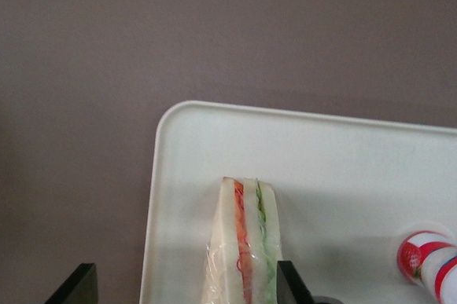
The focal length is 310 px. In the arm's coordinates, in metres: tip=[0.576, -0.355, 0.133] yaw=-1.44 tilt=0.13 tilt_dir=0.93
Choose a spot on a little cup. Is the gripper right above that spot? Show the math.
Little cup: pixel (430, 258)
Spot straight below the gripper: (206, 199)
Error right in the image ≈ 0.181 m
Error up in the image ≈ -0.037 m
Image right, in the arm's axes = (cos(yaw), sin(yaw)) = (cos(-1.44), sin(-1.44)) = (0.130, -0.991)
Image up, in the arm's axes = (-sin(yaw), cos(yaw)) = (0.991, 0.130)
Move = error right * image right + error up * image up = 0.181 * (0.130, -0.991) + (-0.037) * (0.991, 0.130) = (-0.013, -0.184) m
New position = tip + move = (0.576, -0.355) + (-0.013, -0.184) = (0.563, -0.539) m
Length of the move = sqrt((-0.013)^2 + (-0.184)^2) = 0.184 m
Lined up (within 0.02 m)? 0.184 >= 0.02, so no
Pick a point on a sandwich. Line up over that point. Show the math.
Sandwich: pixel (243, 264)
Spot straight below the gripper: (206, 199)
Error right in the image ≈ 0.033 m
Error up in the image ≈ -0.034 m
Image right, in the arm's axes = (cos(yaw), sin(yaw)) = (cos(-1.44), sin(-1.44)) = (0.130, -0.991)
Image up, in the arm's axes = (-sin(yaw), cos(yaw)) = (0.991, 0.130)
Move = error right * image right + error up * image up = 0.033 * (0.130, -0.991) + (-0.034) * (0.991, 0.130) = (-0.029, -0.037) m
New position = tip + move = (0.576, -0.355) + (-0.029, -0.037) = (0.547, -0.392) m
Length of the move = sqrt((-0.029)^2 + (-0.037)^2) = 0.047 m
Already lined up (within 0.02 m)? 0.047 >= 0.02, so no
